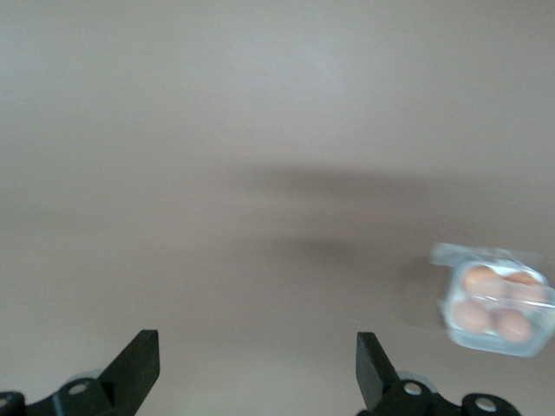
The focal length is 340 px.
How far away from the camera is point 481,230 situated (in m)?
0.420

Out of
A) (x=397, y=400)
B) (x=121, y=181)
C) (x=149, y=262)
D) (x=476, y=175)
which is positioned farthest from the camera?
(x=149, y=262)

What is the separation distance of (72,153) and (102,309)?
238mm

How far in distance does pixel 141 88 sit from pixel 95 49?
0.071 metres

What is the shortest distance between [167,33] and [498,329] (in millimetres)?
539

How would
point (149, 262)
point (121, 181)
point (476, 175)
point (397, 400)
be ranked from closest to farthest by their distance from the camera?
1. point (397, 400)
2. point (476, 175)
3. point (121, 181)
4. point (149, 262)

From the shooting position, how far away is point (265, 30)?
38.2 centimetres

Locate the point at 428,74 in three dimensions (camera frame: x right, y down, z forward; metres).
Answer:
(0.168, -0.155, 0.377)

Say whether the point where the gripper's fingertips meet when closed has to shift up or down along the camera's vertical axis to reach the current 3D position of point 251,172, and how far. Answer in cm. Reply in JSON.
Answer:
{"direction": "up", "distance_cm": 11.2}

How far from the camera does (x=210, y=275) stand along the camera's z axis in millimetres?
476

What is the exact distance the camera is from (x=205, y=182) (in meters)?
0.439

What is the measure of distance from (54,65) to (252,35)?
0.254m

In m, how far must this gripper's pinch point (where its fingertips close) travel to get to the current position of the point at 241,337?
0.361

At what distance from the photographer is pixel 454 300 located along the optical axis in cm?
42.0

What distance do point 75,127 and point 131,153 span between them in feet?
0.266

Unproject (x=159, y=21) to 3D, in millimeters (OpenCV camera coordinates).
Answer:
(-142, -223, 390)

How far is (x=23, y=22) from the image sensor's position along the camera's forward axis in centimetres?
40.6

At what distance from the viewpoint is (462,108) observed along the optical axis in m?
0.383

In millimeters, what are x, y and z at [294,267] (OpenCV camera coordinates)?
(19, 76, 460)

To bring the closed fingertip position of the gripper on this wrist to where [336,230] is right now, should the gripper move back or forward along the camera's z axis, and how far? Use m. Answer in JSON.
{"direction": "forward", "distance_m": 0.275}

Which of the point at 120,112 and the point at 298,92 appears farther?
the point at 120,112

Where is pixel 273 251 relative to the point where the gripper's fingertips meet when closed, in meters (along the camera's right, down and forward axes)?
(0.001, -0.008, 0.292)

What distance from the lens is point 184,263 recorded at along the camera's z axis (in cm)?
47.6

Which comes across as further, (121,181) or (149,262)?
(149,262)

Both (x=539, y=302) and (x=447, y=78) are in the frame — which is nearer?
(x=447, y=78)

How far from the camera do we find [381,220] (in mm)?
429

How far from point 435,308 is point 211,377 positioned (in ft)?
1.156
